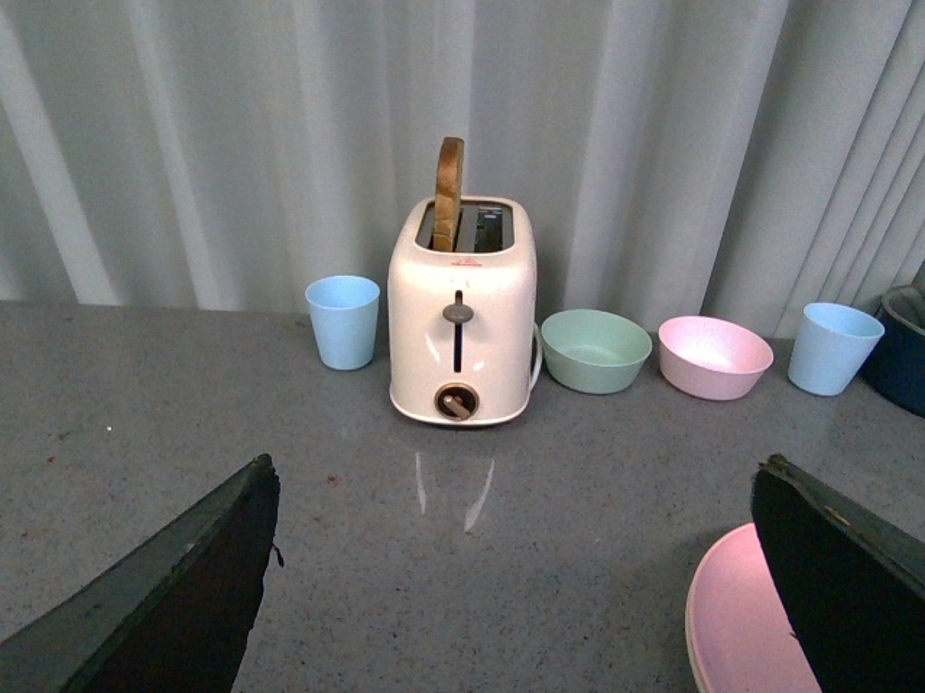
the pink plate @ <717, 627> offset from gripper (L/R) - right 15.7 centimeters
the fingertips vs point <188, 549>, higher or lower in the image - higher
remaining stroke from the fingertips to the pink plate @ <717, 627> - 15.5 centimeters
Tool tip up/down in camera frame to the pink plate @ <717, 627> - down
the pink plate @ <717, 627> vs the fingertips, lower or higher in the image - lower
